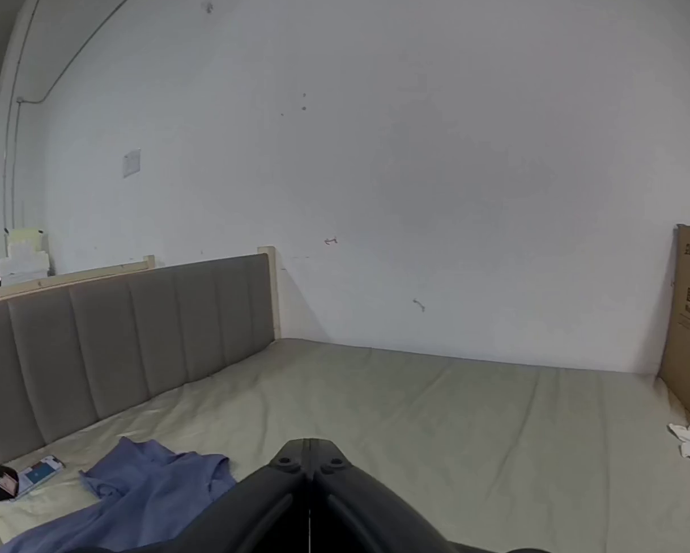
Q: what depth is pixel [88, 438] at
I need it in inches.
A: 20.0 inches
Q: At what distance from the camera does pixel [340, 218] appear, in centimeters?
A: 119.7 centimeters
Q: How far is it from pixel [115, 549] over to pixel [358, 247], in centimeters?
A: 110.6 centimeters
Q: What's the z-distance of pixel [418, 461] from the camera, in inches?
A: 20.4 inches
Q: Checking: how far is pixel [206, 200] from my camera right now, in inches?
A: 57.4 inches
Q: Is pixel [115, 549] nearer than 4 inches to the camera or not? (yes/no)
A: no
